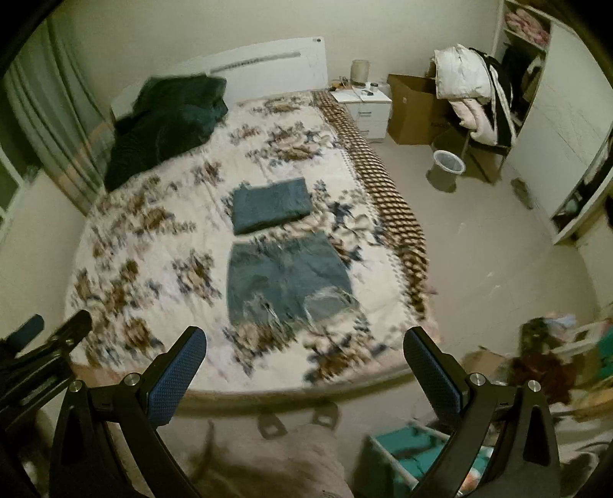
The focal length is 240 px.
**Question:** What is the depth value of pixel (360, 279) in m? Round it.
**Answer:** 0.76 metres

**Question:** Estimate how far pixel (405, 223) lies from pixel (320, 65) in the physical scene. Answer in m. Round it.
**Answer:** 1.53 metres

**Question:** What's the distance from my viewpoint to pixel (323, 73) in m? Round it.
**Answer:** 1.46 metres

